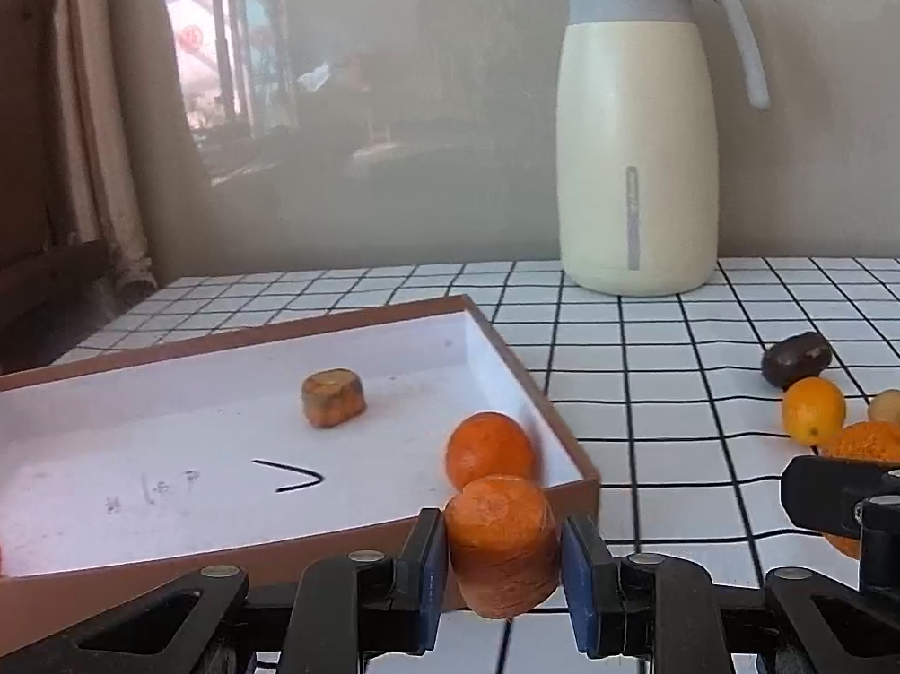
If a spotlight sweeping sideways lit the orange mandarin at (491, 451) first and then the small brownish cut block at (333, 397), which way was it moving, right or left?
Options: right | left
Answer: left
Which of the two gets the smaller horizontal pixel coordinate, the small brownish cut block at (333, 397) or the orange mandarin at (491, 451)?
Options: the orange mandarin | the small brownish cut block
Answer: the small brownish cut block
